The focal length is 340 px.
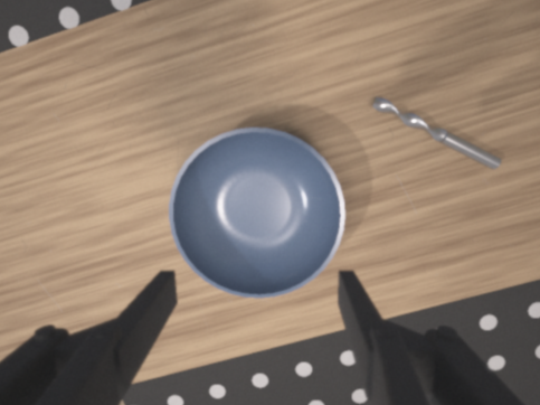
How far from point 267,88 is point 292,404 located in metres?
0.287

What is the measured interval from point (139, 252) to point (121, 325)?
0.209m

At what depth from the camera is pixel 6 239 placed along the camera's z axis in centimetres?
29.3

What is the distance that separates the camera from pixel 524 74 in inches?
9.72

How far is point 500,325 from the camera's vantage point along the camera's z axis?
29.6cm

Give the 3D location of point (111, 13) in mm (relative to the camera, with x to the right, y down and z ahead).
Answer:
(-118, -141, 251)

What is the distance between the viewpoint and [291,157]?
254 millimetres

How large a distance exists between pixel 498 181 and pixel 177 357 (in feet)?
1.032

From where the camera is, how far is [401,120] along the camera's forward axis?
25.0 cm

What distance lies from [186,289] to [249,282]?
0.066 metres

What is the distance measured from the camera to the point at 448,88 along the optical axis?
0.251 m

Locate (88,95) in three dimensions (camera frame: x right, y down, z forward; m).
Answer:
(-0.141, -0.083, 0.263)

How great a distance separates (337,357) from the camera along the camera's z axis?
1.015ft

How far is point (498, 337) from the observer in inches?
11.77
